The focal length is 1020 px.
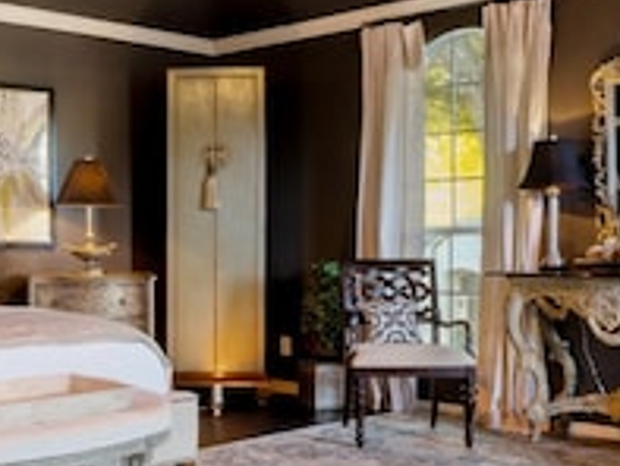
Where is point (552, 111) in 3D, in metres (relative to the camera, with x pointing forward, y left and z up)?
(5.81, -1.26, 0.64)

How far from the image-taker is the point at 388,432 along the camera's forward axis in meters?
5.50

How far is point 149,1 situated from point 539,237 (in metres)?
2.75

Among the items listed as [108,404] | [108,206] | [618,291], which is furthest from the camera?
[108,206]

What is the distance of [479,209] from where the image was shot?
20.3ft

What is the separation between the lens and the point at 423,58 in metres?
6.22

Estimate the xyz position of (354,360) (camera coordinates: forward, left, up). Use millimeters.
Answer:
(5209, -203, -641)

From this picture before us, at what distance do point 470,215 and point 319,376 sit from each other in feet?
4.26

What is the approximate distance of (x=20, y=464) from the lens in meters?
2.75

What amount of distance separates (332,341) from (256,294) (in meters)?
0.62

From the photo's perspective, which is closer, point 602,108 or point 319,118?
point 602,108

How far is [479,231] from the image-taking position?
6184mm

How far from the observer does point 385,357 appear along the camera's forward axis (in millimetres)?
5193

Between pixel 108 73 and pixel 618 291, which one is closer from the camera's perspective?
pixel 618 291

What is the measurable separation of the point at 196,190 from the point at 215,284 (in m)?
0.62

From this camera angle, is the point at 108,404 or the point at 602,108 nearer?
the point at 108,404

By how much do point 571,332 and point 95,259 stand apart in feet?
9.24

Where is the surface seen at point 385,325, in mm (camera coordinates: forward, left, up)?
(5780, -395, -516)

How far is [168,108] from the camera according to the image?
6540mm

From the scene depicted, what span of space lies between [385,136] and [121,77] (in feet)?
5.78

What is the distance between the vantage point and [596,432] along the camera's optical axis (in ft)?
18.4

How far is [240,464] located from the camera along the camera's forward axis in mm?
4647

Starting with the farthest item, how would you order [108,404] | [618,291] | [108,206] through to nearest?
[108,206] > [618,291] > [108,404]
